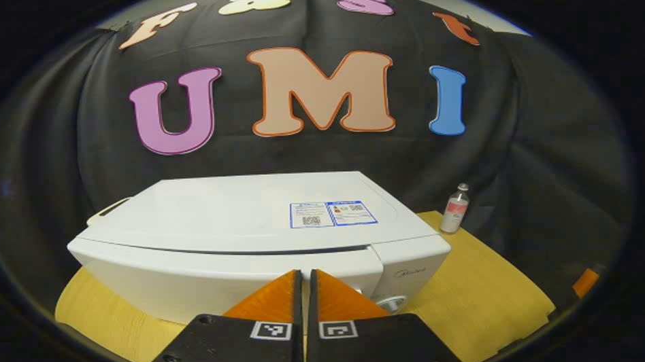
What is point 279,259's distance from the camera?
5.97 inches

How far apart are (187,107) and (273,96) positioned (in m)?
0.23

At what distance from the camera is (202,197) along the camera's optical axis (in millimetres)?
255

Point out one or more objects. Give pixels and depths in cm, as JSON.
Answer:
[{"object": "white microwave oven", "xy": [250, 244], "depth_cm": 16.6}]

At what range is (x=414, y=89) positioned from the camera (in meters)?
0.48

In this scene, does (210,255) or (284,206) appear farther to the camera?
(284,206)

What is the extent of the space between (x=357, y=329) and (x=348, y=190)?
233 millimetres

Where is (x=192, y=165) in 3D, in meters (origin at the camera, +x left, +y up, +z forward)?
(0.349, 0.054, 0.510)

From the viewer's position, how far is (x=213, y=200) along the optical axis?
24.9 centimetres

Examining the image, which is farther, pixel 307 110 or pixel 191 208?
pixel 307 110

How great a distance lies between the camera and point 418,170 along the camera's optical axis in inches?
23.22

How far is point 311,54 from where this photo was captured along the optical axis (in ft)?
1.52

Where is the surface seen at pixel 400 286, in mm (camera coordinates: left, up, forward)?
(-80, -117, 183)

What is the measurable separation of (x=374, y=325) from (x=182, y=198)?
28.3 centimetres

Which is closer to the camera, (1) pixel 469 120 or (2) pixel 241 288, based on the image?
(2) pixel 241 288

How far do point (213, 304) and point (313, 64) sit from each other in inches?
22.07

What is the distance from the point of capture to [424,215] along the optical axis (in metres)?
0.66

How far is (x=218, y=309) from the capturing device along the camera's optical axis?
0.498 ft
